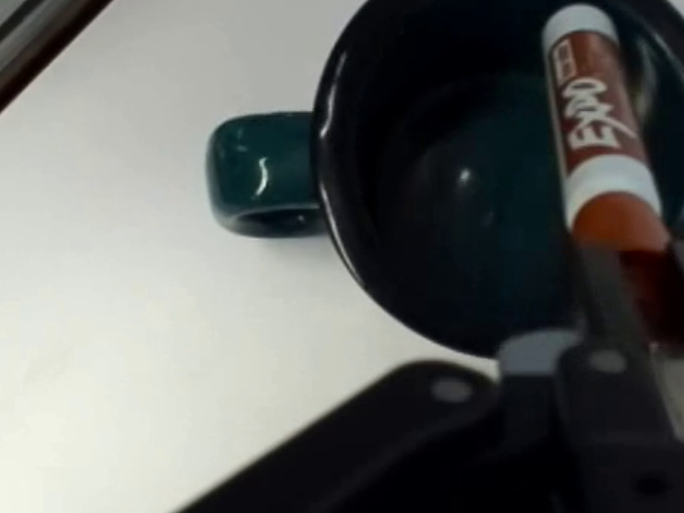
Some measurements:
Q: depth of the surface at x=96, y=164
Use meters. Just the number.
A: 0.361
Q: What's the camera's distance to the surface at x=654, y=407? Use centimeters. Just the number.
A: 11.7
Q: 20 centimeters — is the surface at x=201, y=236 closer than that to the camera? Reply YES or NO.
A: NO
